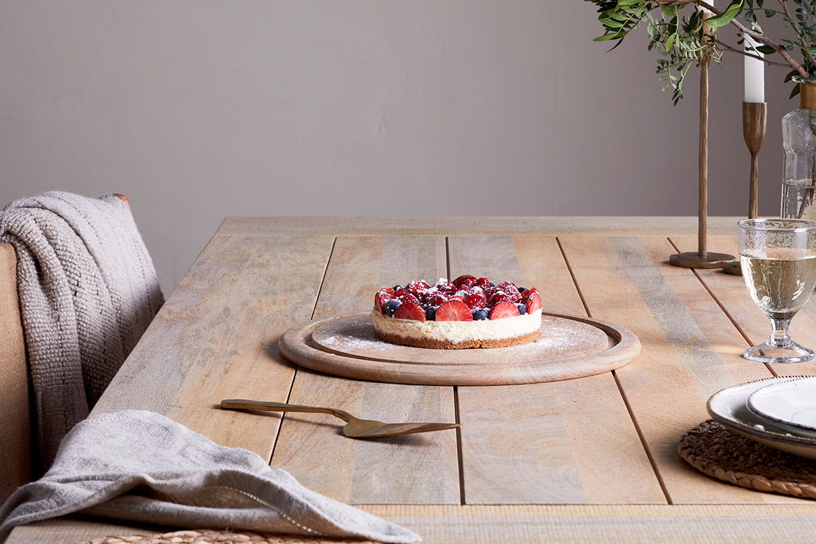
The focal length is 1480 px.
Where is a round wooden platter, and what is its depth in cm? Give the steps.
Position in the image: (461, 366)
Opposite edges: (282, 354), (640, 351)
Apparent span = √((640 − 282)² + (354 − 351)²) = 358 px
Physical span ≈ 42.8 cm
Distance from the camera = focal length × physical span / apparent span = 1480 × 42.8 / 358 = 176.9 cm
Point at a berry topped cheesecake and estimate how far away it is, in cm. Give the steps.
Position in the image: (457, 314)
Opposite edges: (371, 314), (539, 314)
Apparent span = 539 − 371 = 168 px
Physical span ≈ 20.6 cm
Distance from the camera = focal length × physical span / apparent span = 1480 × 20.6 / 168 = 181.5 cm
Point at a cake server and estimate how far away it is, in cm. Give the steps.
Position in the image: (350, 420)
Opposite edges: (221, 402), (460, 425)
Apparent span = √((460 − 221)² + (425 − 402)²) = 240 px
Physical span ≈ 25.4 cm
Distance from the camera = focal length × physical span / apparent span = 1480 × 25.4 / 240 = 156.6 cm
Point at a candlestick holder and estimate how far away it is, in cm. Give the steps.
Position in the image: (702, 173)
Opposite edges: (700, 266), (707, 16)
Apparent span = √((707 − 700)² + (266 − 16)²) = 250 px
Physical span ≈ 40.2 cm
Distance from the camera = focal length × physical span / apparent span = 1480 × 40.2 / 250 = 238.0 cm
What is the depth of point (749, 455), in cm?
148.0
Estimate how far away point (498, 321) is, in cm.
179.3
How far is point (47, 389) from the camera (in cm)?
211.1
